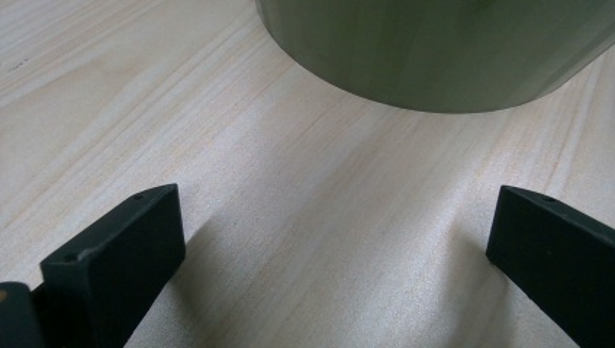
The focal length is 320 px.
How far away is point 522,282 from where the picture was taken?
0.247 ft

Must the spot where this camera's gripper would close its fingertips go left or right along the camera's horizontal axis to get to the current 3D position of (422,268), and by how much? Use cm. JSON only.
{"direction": "right", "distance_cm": 2.5}

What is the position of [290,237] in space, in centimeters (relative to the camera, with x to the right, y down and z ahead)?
(-0.5, 2.0, 9.9)

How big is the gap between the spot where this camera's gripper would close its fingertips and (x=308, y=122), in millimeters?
29

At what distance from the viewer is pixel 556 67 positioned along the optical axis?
0.101 metres

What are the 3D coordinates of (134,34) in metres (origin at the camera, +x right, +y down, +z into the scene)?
(-0.078, -0.063, 0.141)

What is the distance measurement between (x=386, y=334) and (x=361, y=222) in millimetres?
33

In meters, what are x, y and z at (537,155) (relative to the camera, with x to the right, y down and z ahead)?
(0.083, -0.007, 0.113)

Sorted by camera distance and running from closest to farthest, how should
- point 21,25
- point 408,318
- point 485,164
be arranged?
point 408,318
point 485,164
point 21,25

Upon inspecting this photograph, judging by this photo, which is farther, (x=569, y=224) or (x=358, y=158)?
(x=358, y=158)

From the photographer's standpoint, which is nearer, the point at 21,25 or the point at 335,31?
the point at 335,31

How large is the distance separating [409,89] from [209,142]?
74 millimetres

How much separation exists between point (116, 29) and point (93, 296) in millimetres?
133

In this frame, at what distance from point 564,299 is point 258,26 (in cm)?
14.3

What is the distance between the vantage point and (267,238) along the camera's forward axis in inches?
3.90

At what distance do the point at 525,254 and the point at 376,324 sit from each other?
0.042 m

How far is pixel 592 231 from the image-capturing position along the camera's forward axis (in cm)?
5.9

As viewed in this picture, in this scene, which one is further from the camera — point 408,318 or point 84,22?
point 84,22

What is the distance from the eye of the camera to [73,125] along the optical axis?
118 mm

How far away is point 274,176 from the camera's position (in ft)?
0.358

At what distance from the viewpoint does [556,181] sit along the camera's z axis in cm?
10.8

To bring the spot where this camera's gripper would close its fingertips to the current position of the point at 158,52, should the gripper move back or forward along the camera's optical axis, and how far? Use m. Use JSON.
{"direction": "forward", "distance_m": 0.022}

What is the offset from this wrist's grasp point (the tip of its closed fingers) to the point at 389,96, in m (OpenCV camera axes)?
(0.021, -0.037, 0.004)

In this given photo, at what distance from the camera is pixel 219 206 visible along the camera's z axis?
104mm

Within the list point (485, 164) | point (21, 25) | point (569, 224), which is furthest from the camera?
point (21, 25)

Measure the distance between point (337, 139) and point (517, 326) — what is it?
79mm

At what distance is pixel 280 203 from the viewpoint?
0.104 m
